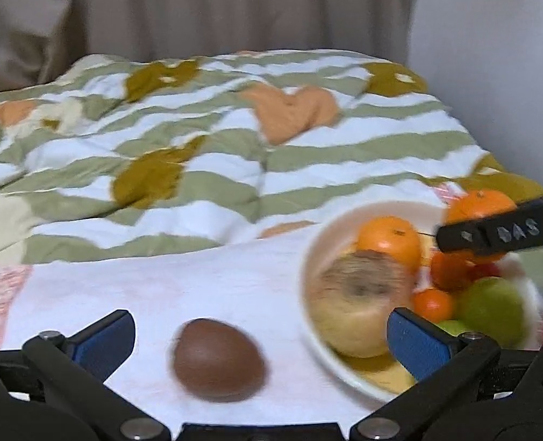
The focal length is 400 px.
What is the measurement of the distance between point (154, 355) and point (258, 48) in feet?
4.141

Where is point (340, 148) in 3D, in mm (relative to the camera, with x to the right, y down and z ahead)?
(142, -148, 813)

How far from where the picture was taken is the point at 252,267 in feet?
1.157

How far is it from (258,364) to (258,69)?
3.217 ft

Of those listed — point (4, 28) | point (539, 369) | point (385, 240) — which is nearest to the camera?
point (539, 369)

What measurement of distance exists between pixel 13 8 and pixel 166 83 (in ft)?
1.886

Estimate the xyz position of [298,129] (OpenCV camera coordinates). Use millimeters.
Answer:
(58, -195, 850)

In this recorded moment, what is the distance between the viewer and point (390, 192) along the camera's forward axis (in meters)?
0.629

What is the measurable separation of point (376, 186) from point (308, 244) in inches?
14.76

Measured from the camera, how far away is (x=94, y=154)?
2.536ft

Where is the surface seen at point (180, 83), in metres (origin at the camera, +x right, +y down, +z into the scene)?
(-0.249, -0.381, 1.047)

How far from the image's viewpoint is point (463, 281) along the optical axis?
0.275 metres

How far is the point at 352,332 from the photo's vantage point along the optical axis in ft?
0.785

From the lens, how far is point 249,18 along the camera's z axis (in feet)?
4.106

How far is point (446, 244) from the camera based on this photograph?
231 millimetres

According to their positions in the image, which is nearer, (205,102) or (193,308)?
(193,308)

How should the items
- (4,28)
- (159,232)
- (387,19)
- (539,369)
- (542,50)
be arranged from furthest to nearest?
1. (387,19)
2. (4,28)
3. (542,50)
4. (159,232)
5. (539,369)

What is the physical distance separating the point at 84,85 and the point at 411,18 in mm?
1070

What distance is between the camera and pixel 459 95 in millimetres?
1057

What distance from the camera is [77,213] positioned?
0.670m

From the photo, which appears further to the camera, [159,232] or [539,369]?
[159,232]

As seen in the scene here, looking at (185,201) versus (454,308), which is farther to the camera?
(185,201)

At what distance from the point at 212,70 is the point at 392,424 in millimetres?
1111
